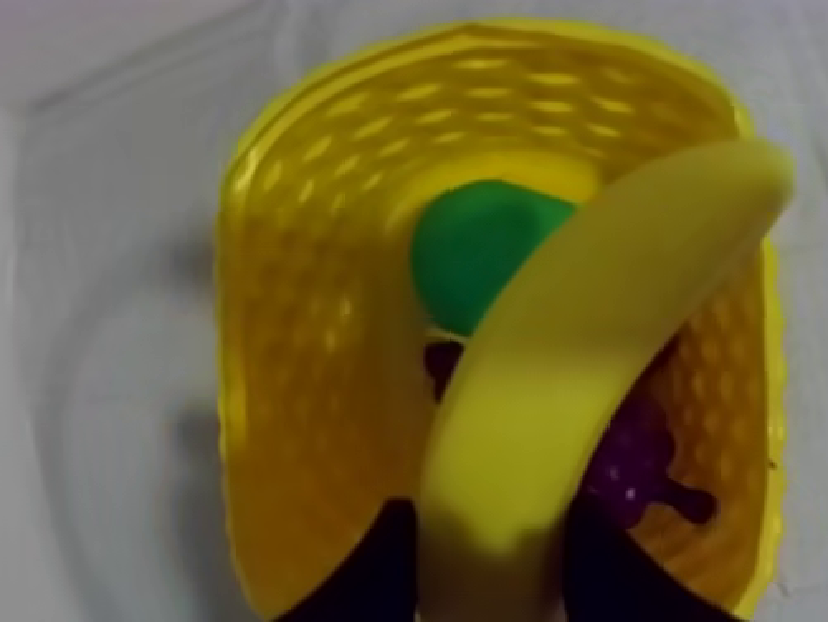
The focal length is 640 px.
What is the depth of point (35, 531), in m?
0.336
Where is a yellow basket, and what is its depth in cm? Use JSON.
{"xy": [293, 331], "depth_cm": 25.1}
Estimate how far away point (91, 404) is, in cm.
34.2
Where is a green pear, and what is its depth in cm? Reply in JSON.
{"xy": [475, 248], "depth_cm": 25.3}
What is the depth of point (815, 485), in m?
0.281
